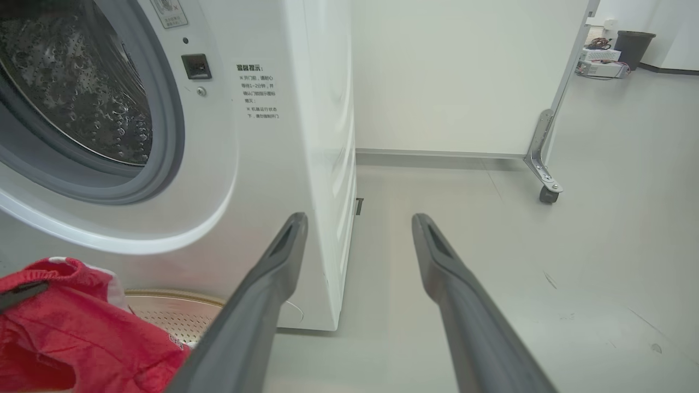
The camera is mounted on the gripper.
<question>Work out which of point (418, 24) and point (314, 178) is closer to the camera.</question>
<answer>Looking at point (418, 24) and point (314, 178), what sits nearer the lens is point (314, 178).</answer>
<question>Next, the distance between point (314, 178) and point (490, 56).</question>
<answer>The real-world distance between point (314, 178) and point (490, 56) is approximately 0.644 meters.</answer>
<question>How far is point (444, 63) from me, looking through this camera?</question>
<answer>The distance from the camera to point (444, 63) is 0.683 meters.</answer>
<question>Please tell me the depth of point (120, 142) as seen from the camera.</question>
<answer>The z-distance from the camera to point (120, 142) is 0.475 meters.</answer>
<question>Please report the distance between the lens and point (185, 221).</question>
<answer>The distance between the lens and point (185, 221) is 0.329 meters.</answer>
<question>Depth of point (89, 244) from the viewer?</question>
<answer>Point (89, 244) has a depth from the camera of 0.357 meters.</answer>
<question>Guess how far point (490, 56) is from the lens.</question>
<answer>Looking through the camera, point (490, 56) is about 0.658 meters away.</answer>
